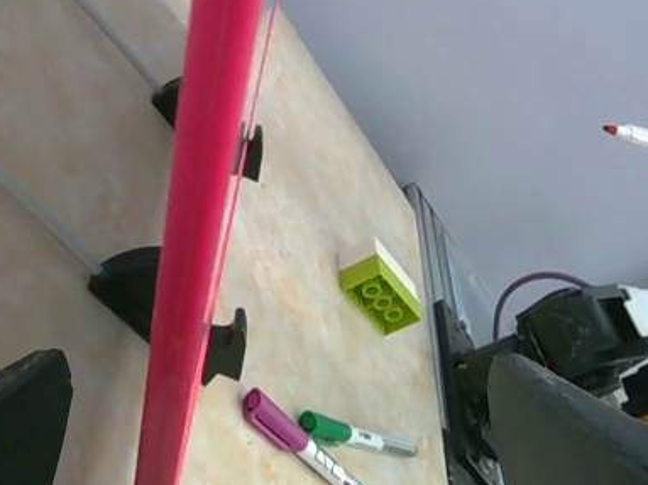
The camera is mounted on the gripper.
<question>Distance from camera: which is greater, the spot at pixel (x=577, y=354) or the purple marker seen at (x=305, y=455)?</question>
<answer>In this photo, of the spot at pixel (x=577, y=354) and the purple marker seen at (x=305, y=455), the more distant one is the spot at pixel (x=577, y=354).</answer>
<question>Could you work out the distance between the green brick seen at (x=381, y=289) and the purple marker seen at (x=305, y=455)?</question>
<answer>Measured point to point, the green brick seen at (x=381, y=289) and the purple marker seen at (x=305, y=455) are 7.6 inches apart.</answer>
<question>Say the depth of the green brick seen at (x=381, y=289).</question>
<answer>The range from the camera to the green brick seen at (x=381, y=289) is 20.8 inches.</answer>
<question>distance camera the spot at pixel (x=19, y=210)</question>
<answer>The spot at pixel (x=19, y=210) sits 10.2 inches from the camera.</answer>
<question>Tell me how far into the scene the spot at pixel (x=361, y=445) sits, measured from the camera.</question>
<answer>The distance from the camera to the spot at pixel (x=361, y=445) is 16.4 inches.</answer>
